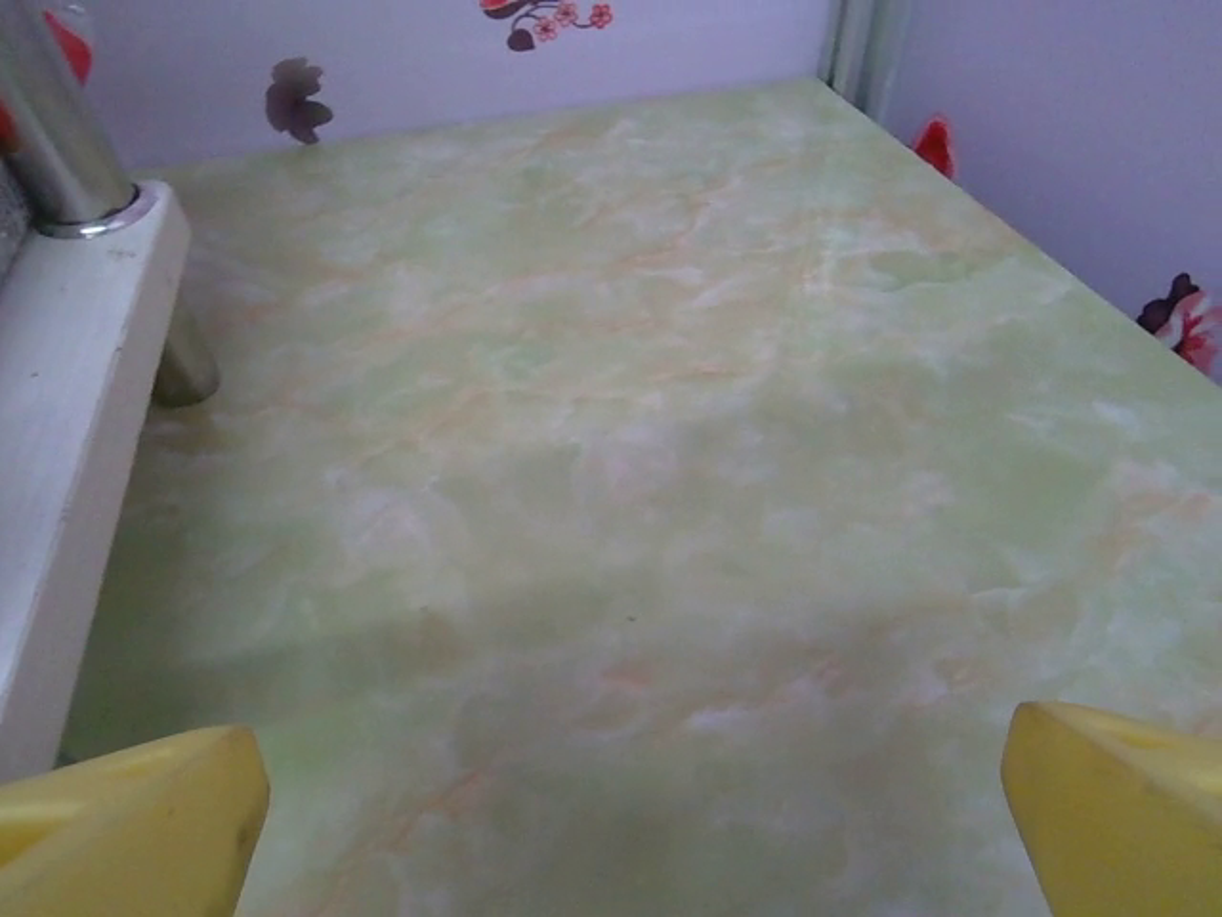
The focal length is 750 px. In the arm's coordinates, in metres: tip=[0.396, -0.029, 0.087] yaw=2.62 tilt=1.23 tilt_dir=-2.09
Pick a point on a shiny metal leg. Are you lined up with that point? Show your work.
Shiny metal leg: at (58, 134)
Going straight down, the gripper lands: below the image
Offset right in the image ≈ -0.145 m
Offset up in the image ≈ 0.156 m
Image right, in the arm's axes = (cos(yaw), sin(yaw)) = (cos(2.62), sin(2.62)) = (-0.867, 0.498)
Image up, in the arm's axes = (-sin(yaw), cos(yaw)) = (-0.498, -0.867)
Move = offset right * image right + offset up * image up = -0.145 * (-0.867, 0.498) + 0.156 * (-0.498, -0.867) = (0.048, -0.207) m
Target = tip + move = (0.396, -0.029) + (0.048, -0.207) = (0.444, -0.236) m
Distance to move = sqrt(0.048^2 + (-0.207)^2) = 0.212 m
Lined up (within 0.02 m)? 0.212 >= 0.02, so no
